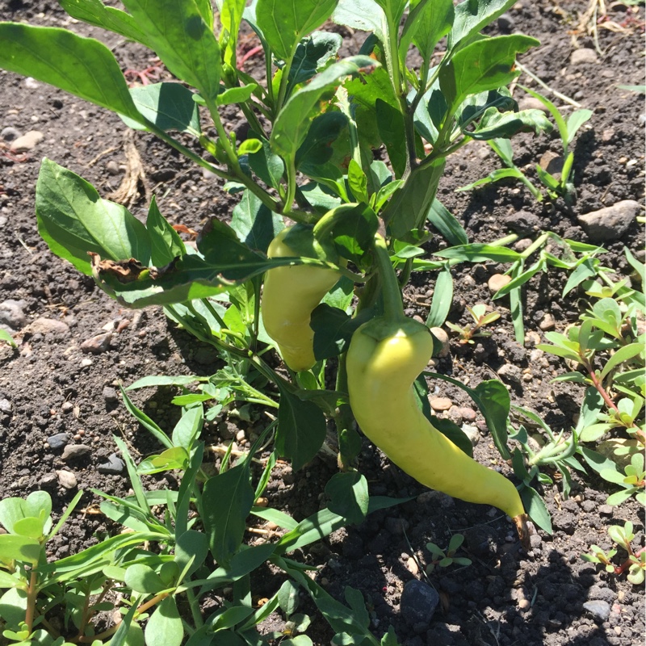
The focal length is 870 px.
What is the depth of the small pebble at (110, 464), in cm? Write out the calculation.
Opposite edges: (98, 465), (124, 465)
Actual size ≈ 2.1 cm
Size in pixels = 124 - 98 = 26 px
Distance = focal length * actual size / size in pixels = 870 * 2.1 / 26 = 70.3 cm
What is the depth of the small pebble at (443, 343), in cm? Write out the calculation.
Opposite edges: (437, 327), (442, 357)
Actual size ≈ 2.7 cm
Size in pixels = sqrt((442 - 437)^2 + (357 - 327)^2) = 30 px
Distance = focal length * actual size / size in pixels = 870 * 2.7 / 30 = 78.3 cm
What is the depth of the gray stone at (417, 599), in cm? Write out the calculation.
Opposite edges: (412, 580), (412, 625)
Actual size ≈ 3.1 cm
Size in pixels = 625 - 580 = 45 px
Distance = focal length * actual size / size in pixels = 870 * 3.1 / 45 = 59.9 cm
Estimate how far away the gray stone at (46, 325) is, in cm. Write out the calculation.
Opposite edges: (29, 326), (69, 328)
Actual size ≈ 3.5 cm
Size in pixels = sqrt((69 - 29)^2 + (328 - 326)^2) = 40 px
Distance = focal length * actual size / size in pixels = 870 * 3.5 / 40 = 76.1 cm
